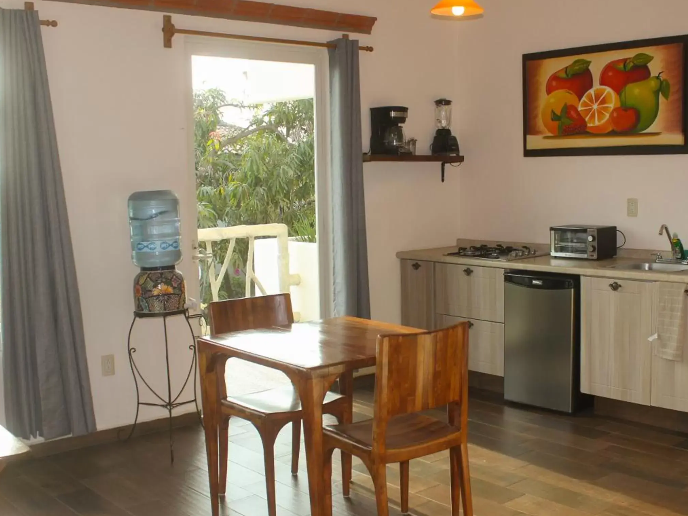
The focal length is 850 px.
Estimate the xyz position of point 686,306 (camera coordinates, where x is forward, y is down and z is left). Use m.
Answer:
(4.32, 0.25, -1.78)

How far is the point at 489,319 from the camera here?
5339 millimetres

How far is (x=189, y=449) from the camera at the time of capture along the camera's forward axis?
4514 millimetres

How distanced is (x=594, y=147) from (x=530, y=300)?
1.12m

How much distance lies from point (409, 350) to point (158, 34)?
2.65m

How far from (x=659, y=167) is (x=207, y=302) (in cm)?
285

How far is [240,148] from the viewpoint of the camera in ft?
17.2

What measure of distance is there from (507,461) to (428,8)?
3.32 m

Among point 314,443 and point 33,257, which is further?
point 33,257

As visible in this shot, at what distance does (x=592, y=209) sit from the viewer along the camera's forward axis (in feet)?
17.7

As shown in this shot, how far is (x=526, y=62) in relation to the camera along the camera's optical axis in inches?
223

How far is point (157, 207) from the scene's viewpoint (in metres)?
4.57

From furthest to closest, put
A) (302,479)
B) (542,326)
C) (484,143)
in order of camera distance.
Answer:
1. (484,143)
2. (542,326)
3. (302,479)

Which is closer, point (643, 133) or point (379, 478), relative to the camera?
point (379, 478)

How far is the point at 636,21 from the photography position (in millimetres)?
5053

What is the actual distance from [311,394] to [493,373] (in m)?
2.59

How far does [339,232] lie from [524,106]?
154 centimetres

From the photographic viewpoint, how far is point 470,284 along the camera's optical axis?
5425 millimetres

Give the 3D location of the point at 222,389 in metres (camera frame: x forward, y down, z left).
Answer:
(3.70, 0.57, 0.52)

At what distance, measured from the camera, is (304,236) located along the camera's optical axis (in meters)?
5.58

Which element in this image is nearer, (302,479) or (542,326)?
(302,479)

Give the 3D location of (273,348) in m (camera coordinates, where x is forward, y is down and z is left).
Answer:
(3.35, 0.36, 0.28)

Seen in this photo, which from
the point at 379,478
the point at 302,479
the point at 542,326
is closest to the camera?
the point at 379,478
